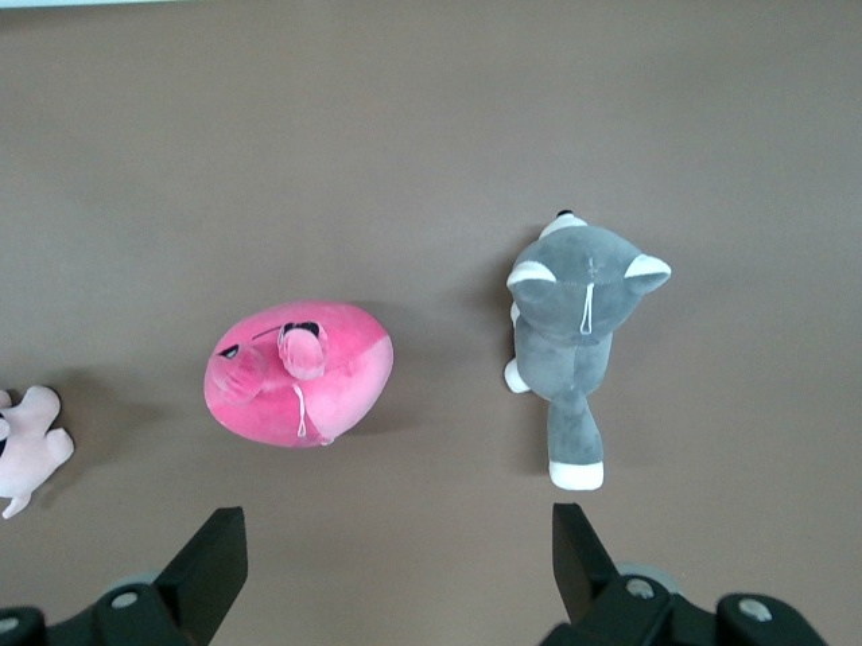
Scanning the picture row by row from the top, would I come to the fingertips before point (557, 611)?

Yes

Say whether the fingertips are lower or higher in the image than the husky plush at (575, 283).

Lower

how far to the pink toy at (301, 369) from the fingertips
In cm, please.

28.2 cm

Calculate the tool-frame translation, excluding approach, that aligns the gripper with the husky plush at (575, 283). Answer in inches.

Right by 5.3 in and up by 2.5 in

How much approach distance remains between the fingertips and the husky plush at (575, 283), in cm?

29.0 cm

